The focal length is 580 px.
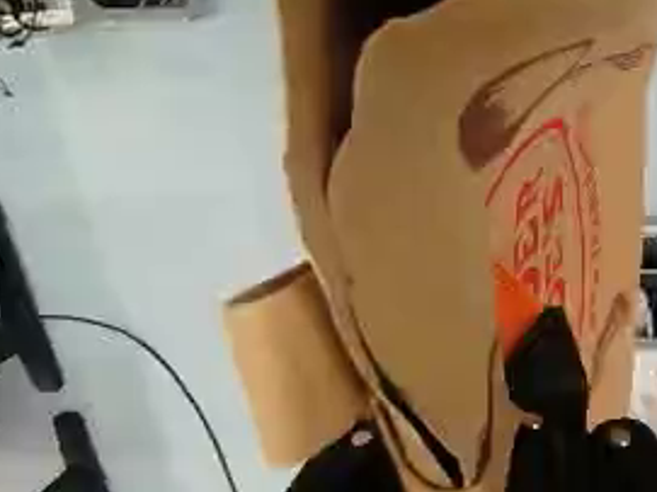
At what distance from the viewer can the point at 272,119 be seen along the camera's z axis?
138.1cm

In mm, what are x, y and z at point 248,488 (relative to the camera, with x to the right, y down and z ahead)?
(-209, 688, 1855)

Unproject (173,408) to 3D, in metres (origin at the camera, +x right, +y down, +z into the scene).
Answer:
(-0.409, 0.444, 1.841)

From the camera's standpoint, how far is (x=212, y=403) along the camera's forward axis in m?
1.78

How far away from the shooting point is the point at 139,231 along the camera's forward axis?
5.402ft

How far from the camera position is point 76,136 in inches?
63.26

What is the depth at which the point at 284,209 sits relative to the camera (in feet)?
4.78

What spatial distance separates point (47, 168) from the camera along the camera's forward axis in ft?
5.51

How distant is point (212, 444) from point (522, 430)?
1.82 metres

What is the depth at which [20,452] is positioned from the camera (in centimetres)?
215.2

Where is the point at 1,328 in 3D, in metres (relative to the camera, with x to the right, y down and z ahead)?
(-0.834, 0.205, 1.839)

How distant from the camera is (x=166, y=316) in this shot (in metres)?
1.72

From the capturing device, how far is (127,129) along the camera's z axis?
60.69 inches
